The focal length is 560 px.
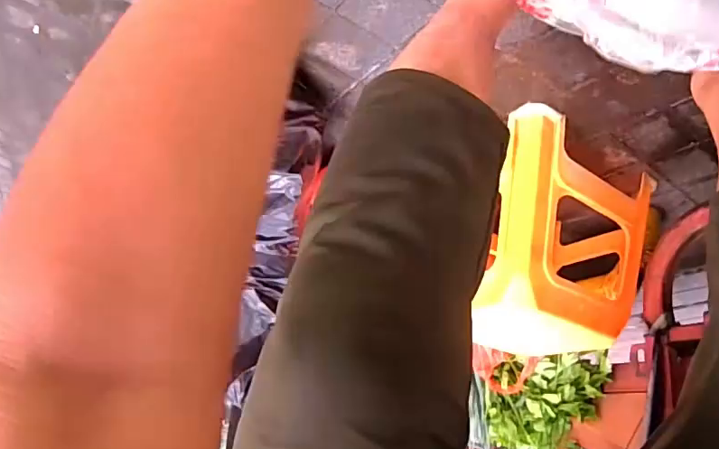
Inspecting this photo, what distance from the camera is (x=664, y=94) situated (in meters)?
0.650

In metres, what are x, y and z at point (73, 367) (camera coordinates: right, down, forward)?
(-0.078, 0.036, 0.131)

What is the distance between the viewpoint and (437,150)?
36.3 centimetres

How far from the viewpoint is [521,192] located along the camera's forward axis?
0.721m

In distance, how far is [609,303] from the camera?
0.722 meters

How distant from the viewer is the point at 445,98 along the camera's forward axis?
38.6cm

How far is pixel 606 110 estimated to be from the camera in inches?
27.69

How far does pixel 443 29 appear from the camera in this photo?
0.426 meters

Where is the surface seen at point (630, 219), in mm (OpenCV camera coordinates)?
(412, -10, 779)

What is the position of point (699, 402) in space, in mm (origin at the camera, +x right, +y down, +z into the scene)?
(234, 126, 321)

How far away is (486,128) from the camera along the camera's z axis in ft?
1.287

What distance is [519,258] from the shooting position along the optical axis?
2.289 feet
